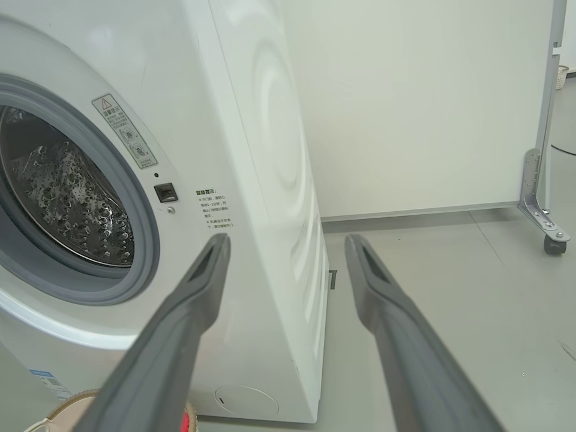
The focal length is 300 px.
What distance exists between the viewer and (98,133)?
0.937 feet

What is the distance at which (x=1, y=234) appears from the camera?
40.7 centimetres

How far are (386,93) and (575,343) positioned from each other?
64.1 cm

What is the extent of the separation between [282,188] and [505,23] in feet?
2.084

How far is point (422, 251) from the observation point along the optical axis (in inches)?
33.32

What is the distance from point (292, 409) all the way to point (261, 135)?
1.355ft

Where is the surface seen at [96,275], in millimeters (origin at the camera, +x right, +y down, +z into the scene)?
(-309, 96, 460)

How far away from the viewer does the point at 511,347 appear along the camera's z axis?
1.823 ft

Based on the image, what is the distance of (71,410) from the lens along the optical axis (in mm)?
457

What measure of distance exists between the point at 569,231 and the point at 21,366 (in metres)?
1.505

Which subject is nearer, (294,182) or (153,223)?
(153,223)

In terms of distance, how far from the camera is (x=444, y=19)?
0.640 metres

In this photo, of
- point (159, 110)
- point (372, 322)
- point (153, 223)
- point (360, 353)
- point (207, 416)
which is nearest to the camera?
point (372, 322)

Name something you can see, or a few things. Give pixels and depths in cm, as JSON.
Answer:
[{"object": "white castored partition", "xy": [420, 108], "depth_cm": 74.9}]

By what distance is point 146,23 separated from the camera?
216 millimetres

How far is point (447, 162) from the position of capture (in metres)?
0.811

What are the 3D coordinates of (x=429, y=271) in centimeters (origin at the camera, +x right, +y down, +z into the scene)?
(36.2, 14.4, 77.2)

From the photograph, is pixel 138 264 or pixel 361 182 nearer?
pixel 138 264
